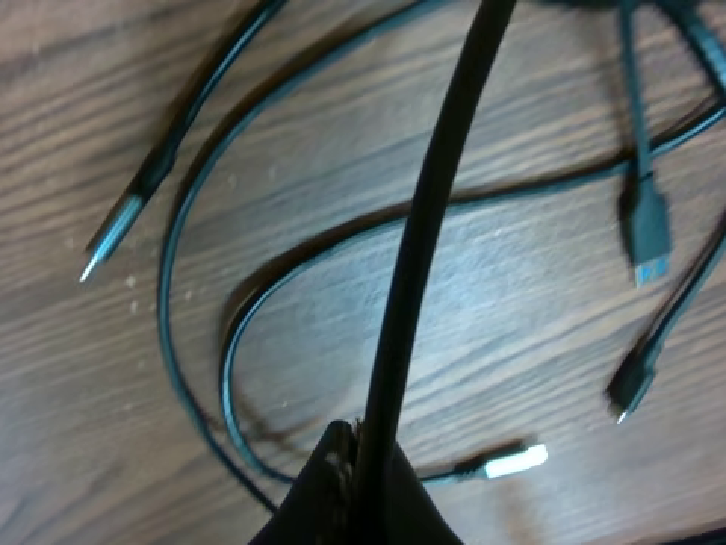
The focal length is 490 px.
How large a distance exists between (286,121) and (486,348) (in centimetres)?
11.9

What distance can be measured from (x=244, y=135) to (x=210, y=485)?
0.170 meters

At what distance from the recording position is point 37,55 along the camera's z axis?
13.3 centimetres

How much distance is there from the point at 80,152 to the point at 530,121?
138 mm

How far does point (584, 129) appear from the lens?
6.14 inches

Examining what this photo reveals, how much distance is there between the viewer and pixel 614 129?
6.17 inches

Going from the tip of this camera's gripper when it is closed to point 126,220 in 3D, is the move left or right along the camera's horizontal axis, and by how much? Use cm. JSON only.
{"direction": "left", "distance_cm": 7.0}

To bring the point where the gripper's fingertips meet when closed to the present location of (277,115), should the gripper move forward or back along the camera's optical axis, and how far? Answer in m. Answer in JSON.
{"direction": "forward", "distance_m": 0.051}

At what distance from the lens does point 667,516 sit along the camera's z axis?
28.2cm

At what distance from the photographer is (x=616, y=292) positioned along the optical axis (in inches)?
7.56

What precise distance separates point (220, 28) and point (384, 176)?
0.208 ft

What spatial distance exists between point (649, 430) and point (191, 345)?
0.716 feet

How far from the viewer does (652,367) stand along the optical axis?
0.682 feet

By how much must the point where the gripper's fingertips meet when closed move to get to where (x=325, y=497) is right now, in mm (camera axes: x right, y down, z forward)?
(-4, -4, -31)

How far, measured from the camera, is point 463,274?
181mm

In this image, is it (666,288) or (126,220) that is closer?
(126,220)

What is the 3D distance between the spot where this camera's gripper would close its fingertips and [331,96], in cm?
9.9

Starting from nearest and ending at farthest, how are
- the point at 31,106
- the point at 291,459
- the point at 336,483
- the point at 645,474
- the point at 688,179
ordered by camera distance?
1. the point at 336,483
2. the point at 31,106
3. the point at 688,179
4. the point at 291,459
5. the point at 645,474

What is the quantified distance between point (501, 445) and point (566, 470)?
0.044 meters

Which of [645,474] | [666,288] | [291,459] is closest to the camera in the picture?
[666,288]

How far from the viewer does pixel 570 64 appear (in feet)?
0.477

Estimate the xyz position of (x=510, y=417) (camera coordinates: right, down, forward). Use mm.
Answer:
(68, 66, 225)

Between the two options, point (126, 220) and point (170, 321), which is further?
point (170, 321)

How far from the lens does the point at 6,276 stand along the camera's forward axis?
167mm

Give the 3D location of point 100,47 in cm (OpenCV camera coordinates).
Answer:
(-7.2, -6.1, 13.3)

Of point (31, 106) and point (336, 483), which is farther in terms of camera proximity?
point (31, 106)

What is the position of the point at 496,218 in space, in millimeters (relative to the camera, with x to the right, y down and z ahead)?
(46, -19, 171)
